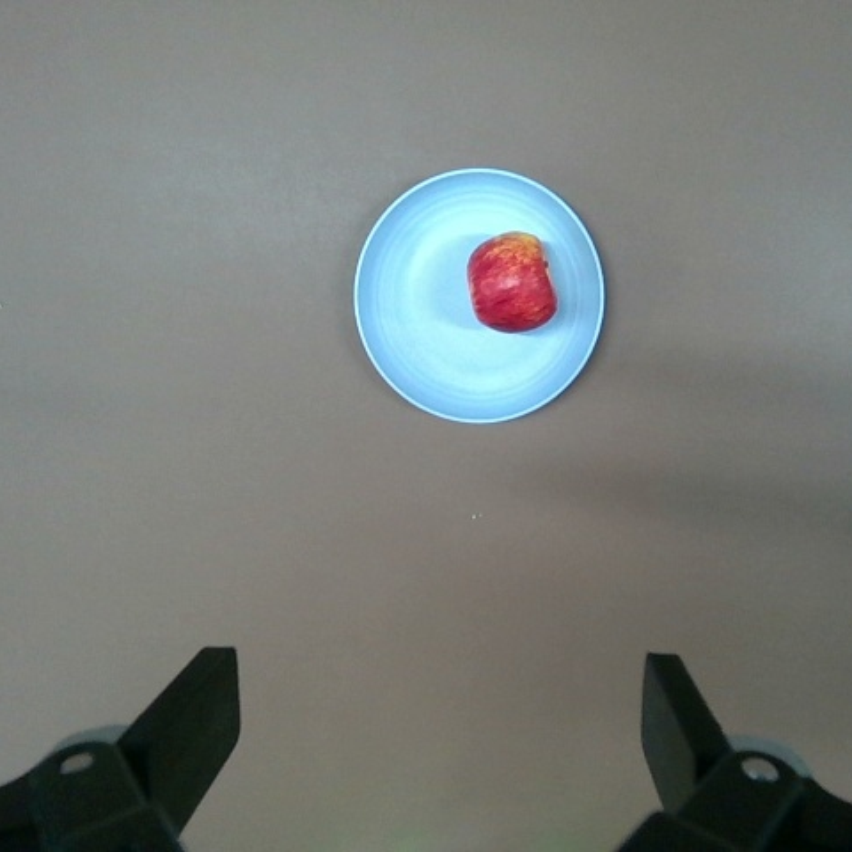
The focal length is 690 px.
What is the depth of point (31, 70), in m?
0.554
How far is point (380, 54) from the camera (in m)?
0.537
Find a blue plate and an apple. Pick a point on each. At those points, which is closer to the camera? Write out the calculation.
Blue plate: pixel (465, 371), depth ≈ 57.6 cm
Apple: pixel (508, 270), depth ≈ 48.9 cm
Compare the depths: 48.9 < 57.6
Answer: apple
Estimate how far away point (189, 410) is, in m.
0.607
